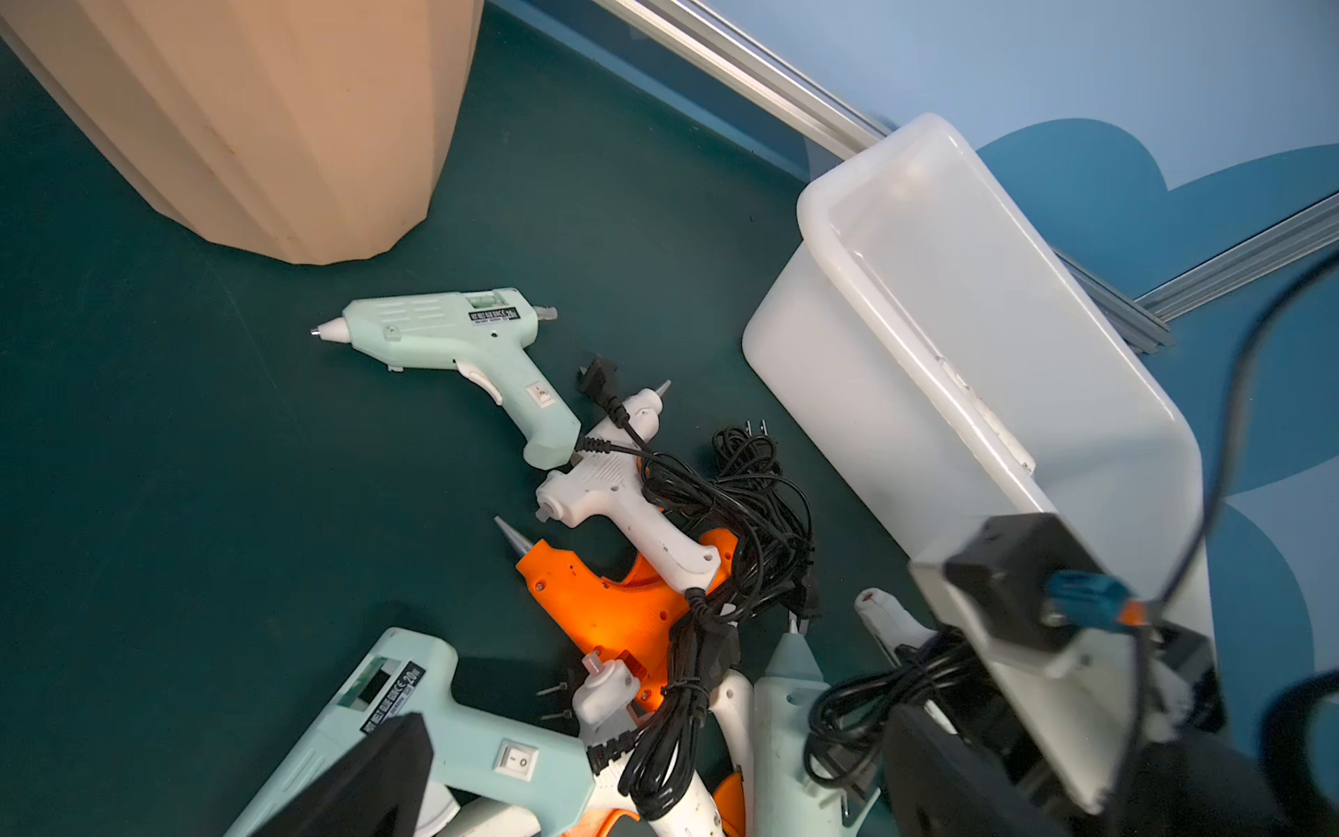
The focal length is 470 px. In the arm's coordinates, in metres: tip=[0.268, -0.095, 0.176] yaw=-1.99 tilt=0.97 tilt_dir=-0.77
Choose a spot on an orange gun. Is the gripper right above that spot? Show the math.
Orange gun: at (602, 602)
Where the gripper would land: (510, 695)
Error right in the image: about 0.036 m
Error up in the image: about 0.040 m
Image right, in the arm's axes = (cos(yaw), sin(yaw)) = (cos(-1.99), sin(-1.99)) = (-0.407, -0.913)
Image up, in the arm's axes = (-sin(yaw), cos(yaw)) = (0.913, -0.407)
Move = error right * image right + error up * image up = 0.036 * (-0.407, -0.913) + 0.040 * (0.913, -0.407) = (0.022, -0.049) m
Target = tip + move = (0.268, -0.095) + (0.022, -0.049) = (0.290, -0.144) m
Distance to move = sqrt(0.022^2 + (-0.049)^2) = 0.054 m
Lined up (within 0.02 m)? 0.054 >= 0.02, so no
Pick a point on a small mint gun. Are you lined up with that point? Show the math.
Small mint gun: at (448, 333)
Where the gripper would land: (510, 695)
Error right in the image: about -0.056 m
Error up in the image: about 0.161 m
Image right, in the arm's axes = (cos(yaw), sin(yaw)) = (cos(-1.99), sin(-1.99)) = (-0.407, -0.913)
Image up, in the arm's axes = (-sin(yaw), cos(yaw)) = (0.913, -0.407)
Move = error right * image right + error up * image up = -0.056 * (-0.407, -0.913) + 0.161 * (0.913, -0.407) = (0.170, -0.014) m
Target = tip + move = (0.268, -0.095) + (0.170, -0.014) = (0.438, -0.109) m
Distance to move = sqrt(0.170^2 + (-0.014)^2) = 0.171 m
Lined up (within 0.02 m)? 0.171 >= 0.02, so no
